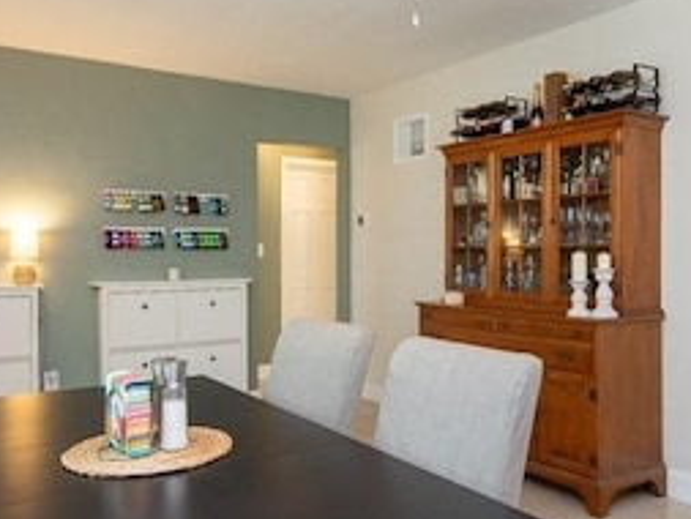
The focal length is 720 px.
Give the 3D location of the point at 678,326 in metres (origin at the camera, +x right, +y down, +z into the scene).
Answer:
(1.60, 0.32, 3.35)

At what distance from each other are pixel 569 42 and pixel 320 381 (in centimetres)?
262

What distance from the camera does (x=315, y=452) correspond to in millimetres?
1738

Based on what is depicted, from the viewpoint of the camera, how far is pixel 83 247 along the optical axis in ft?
15.9

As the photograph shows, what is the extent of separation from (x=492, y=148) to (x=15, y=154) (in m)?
2.94

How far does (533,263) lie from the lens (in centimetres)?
386

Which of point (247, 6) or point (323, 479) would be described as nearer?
point (323, 479)

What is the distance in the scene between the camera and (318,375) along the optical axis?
2.27m

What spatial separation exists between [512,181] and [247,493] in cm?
290

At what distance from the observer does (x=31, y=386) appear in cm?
430

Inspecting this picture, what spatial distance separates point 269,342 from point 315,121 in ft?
6.75

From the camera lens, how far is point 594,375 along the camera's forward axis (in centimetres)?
320

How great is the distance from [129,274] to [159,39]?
1583 millimetres

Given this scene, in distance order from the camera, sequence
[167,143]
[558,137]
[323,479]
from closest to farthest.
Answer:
1. [323,479]
2. [558,137]
3. [167,143]

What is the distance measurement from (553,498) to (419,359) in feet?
6.54

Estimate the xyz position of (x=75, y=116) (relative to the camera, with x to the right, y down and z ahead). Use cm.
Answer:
(-172, -93, 479)

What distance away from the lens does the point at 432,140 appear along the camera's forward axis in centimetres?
498

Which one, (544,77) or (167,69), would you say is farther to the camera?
(167,69)

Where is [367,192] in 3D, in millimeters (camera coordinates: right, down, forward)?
(192, -531, 5703)

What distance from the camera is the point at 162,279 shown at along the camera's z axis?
505 cm

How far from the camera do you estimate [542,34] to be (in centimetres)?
404

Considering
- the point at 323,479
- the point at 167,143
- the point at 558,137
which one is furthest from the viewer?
the point at 167,143
